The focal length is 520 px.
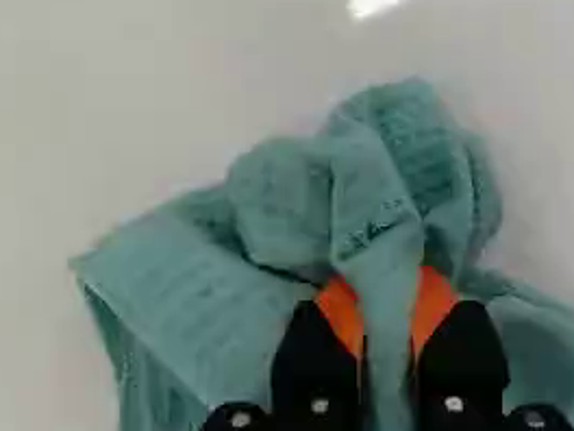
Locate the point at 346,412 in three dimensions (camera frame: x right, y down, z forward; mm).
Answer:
(14, 45, 119)

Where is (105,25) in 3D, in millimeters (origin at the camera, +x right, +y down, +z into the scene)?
(-77, -83, 241)

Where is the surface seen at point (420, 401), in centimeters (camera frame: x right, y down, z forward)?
(3.1, 4.3, 11.7)

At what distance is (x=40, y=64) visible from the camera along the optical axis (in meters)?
0.243

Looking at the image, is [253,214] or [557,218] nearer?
[253,214]

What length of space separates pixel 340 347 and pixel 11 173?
7.00 inches

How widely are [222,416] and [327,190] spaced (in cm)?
6.7

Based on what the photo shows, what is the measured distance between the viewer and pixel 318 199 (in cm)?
15.8

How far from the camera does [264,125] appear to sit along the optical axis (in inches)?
8.92

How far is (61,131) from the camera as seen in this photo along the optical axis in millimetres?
239

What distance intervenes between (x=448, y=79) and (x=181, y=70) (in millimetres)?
115

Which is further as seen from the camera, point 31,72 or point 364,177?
point 31,72

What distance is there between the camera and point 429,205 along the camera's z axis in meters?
0.154

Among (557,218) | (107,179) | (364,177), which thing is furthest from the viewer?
(107,179)

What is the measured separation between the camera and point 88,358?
0.227 meters

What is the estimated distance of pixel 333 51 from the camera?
0.226m

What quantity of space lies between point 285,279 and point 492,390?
0.227 ft

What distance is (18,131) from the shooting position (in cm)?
24.1

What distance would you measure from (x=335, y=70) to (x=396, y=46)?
2.9cm

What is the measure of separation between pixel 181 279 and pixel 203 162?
7.6 cm

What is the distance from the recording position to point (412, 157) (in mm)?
157

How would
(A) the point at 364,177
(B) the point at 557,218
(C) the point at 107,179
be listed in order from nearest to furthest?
(A) the point at 364,177
(B) the point at 557,218
(C) the point at 107,179
